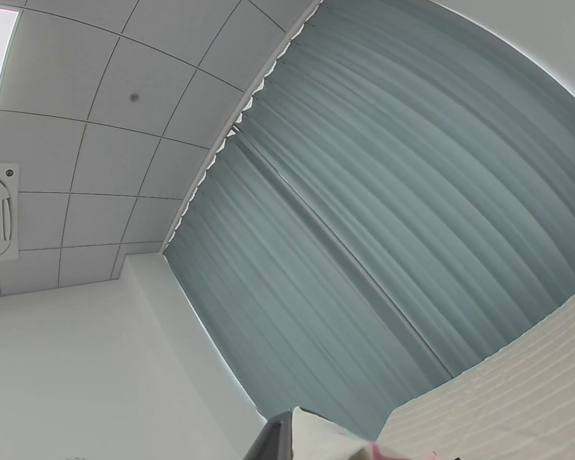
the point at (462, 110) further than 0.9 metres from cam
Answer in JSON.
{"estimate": true}
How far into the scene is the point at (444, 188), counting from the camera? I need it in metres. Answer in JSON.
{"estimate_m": 1.47}
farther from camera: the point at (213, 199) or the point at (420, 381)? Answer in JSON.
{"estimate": "point at (213, 199)"}
